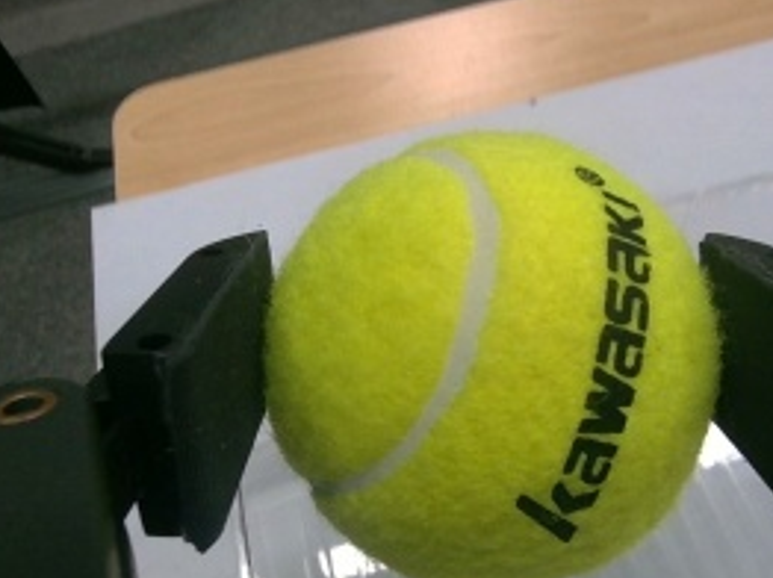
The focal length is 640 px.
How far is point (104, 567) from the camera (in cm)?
5.5
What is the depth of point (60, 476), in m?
0.06
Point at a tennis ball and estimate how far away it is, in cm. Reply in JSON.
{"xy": [491, 370], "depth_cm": 8.1}
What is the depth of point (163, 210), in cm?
28.1
